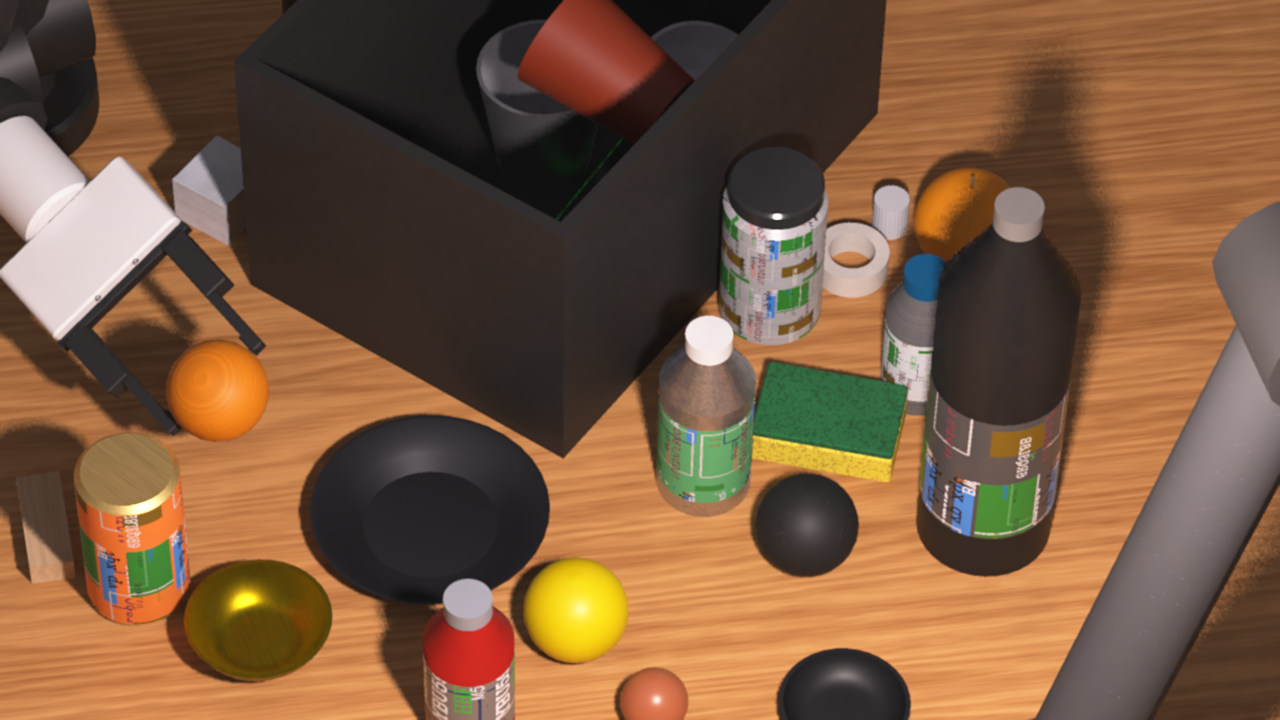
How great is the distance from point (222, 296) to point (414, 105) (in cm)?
27.8

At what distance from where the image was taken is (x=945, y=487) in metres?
3.03

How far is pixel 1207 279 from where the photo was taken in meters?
3.25

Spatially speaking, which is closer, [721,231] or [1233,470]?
[1233,470]

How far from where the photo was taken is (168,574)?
301.6cm

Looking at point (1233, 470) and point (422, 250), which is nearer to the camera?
point (1233, 470)

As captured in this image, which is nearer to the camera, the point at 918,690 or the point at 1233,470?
the point at 1233,470

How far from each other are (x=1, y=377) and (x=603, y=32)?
0.46m

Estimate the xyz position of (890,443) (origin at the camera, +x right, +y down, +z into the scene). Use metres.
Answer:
(0.163, 0.054, 3.112)

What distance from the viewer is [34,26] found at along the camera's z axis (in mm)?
3217

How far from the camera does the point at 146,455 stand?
9.776 feet

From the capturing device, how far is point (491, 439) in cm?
312.5

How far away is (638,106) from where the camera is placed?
124.20 inches

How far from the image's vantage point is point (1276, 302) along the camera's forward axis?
7.991 feet

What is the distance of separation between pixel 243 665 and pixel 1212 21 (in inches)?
34.53

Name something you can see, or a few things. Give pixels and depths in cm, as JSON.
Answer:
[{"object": "ball", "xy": [807, 525], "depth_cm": 303.1}, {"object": "cup", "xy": [603, 68], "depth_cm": 315.4}]

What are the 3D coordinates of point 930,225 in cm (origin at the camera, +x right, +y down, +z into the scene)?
(19.5, -9.0, 320.9)

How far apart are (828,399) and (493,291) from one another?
9.50 inches
